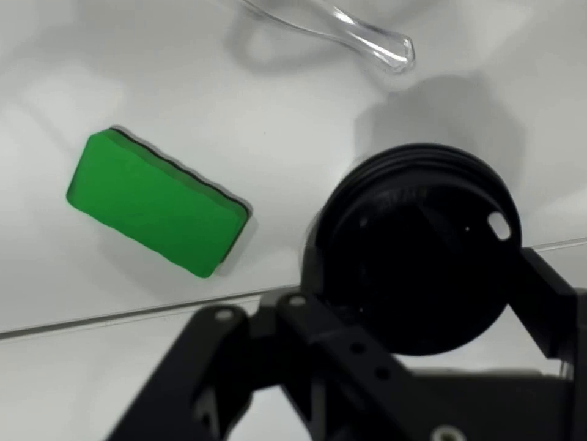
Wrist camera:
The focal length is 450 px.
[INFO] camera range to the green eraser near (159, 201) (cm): 28
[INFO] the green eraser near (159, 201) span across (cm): 6
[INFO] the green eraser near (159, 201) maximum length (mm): 107
